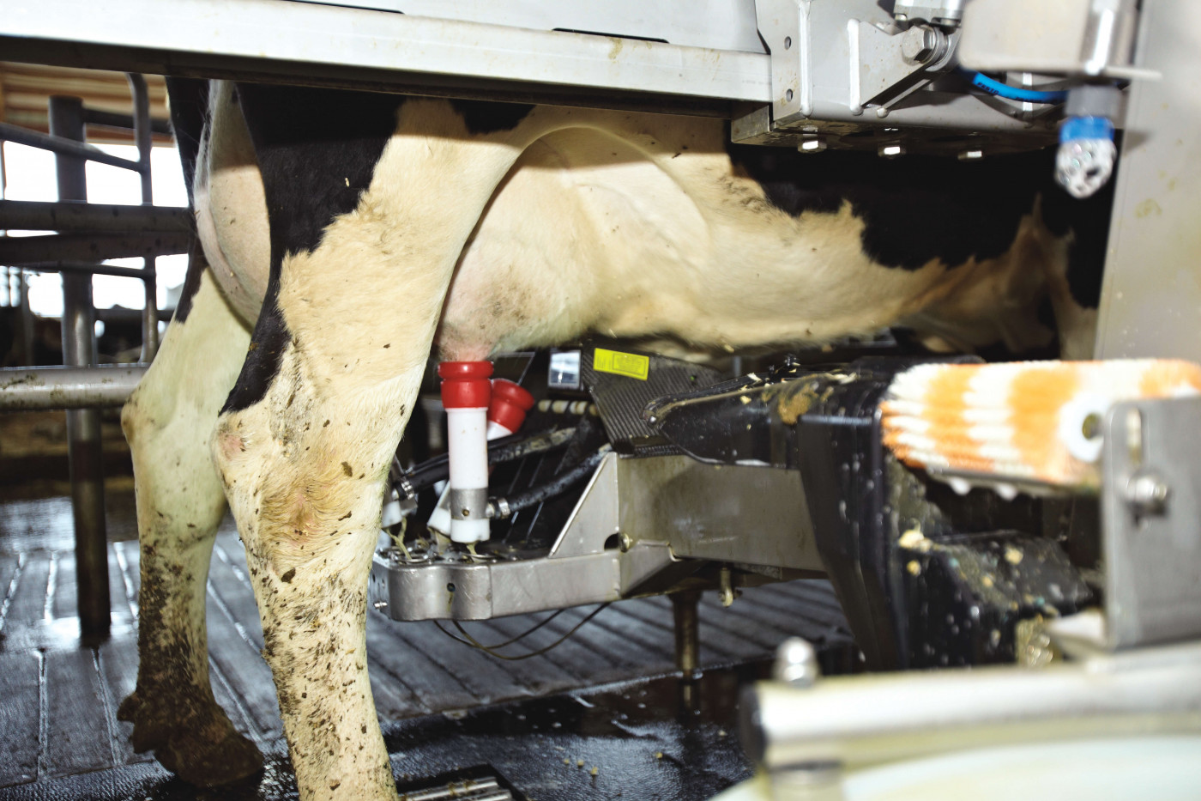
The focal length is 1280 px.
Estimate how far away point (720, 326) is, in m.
1.597
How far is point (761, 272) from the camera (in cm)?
151.7
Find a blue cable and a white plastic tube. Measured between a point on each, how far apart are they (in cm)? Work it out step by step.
Blue cable: pixel (1016, 90), depth ≈ 113.2 cm
White plastic tube: pixel (467, 446), depth ≈ 141.7 cm
Difference in the image plane ≈ 61.0 cm
Depth difference = 141.7 - 113.2 = 28.5 cm
Straight-line distance = √(difference in the image plane² + depth difference²) = √(61.0² + 28.5²) = 67.3 cm
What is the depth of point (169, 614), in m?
1.526
